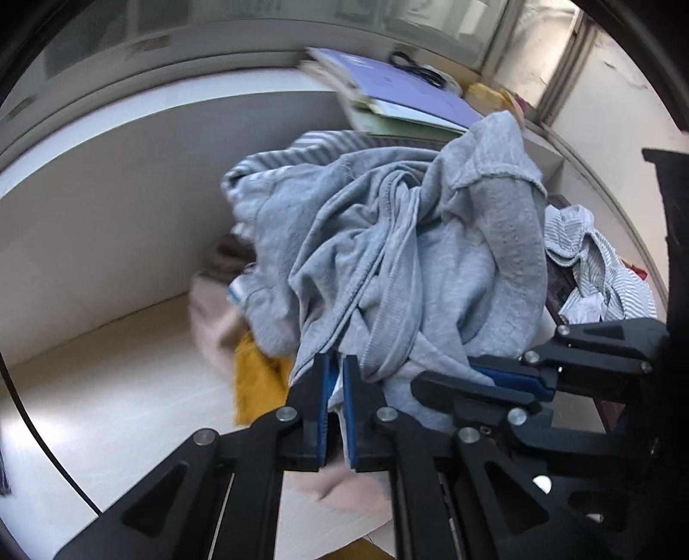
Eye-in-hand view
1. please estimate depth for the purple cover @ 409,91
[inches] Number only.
8.7
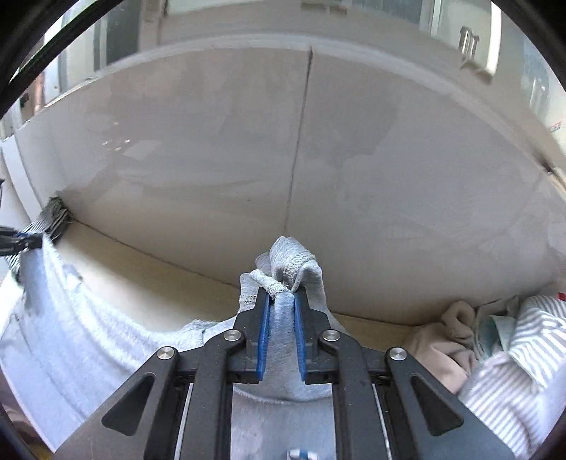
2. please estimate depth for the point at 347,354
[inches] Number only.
2.5
